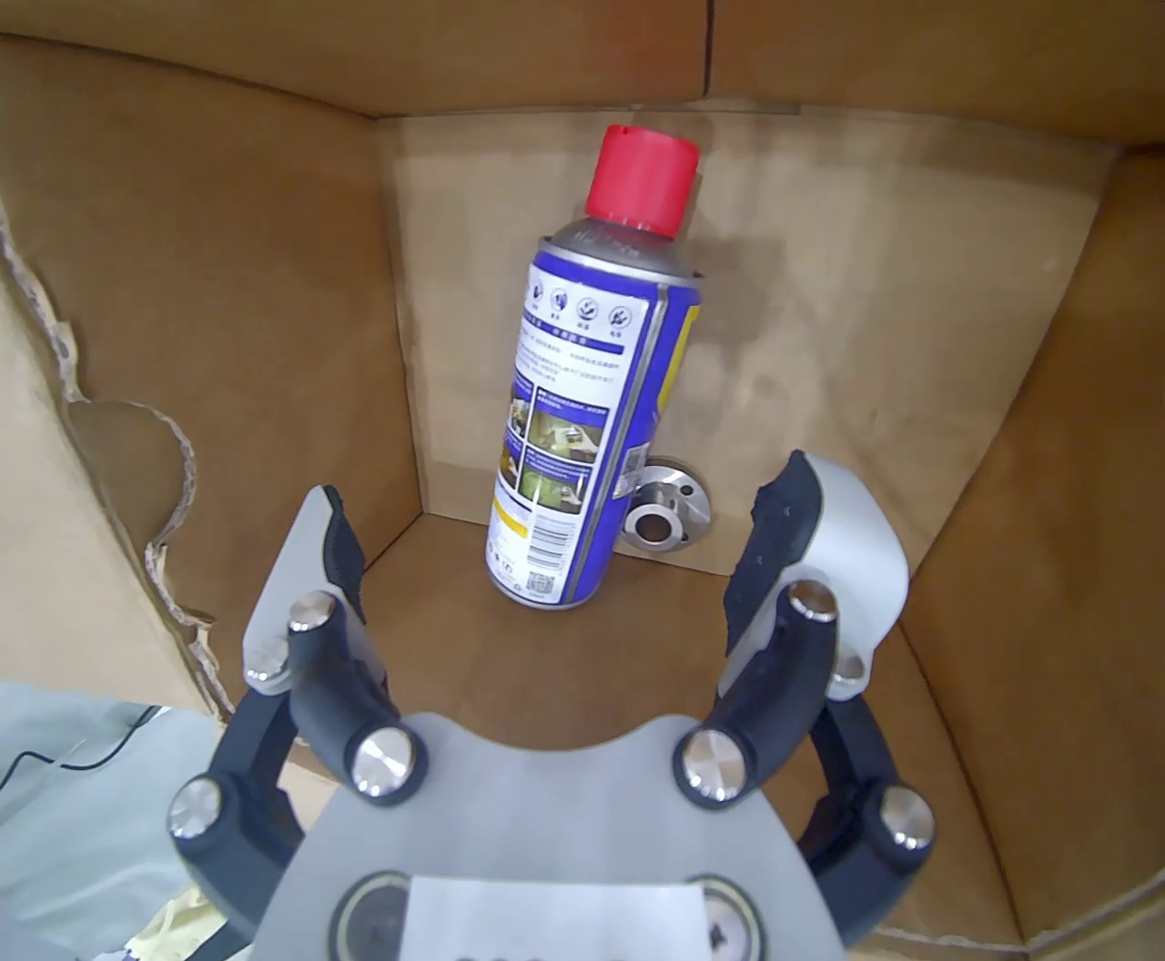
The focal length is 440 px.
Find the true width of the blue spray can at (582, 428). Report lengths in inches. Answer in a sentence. The real-world width of the blue spray can at (582, 428) is close to 2.4 inches.
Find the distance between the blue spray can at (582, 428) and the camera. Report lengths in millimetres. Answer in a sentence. From the lens, the blue spray can at (582, 428) is about 160 millimetres away.
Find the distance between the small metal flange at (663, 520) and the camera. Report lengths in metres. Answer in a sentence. From where the picture was taken, the small metal flange at (663, 520) is about 0.224 metres away.
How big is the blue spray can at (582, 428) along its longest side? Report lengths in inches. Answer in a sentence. Taking its longest dimension, the blue spray can at (582, 428) measures about 7.6 inches.
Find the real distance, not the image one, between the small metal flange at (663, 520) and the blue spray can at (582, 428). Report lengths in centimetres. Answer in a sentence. distance from the small metal flange at (663, 520) to the blue spray can at (582, 428) is roughly 9.0 centimetres
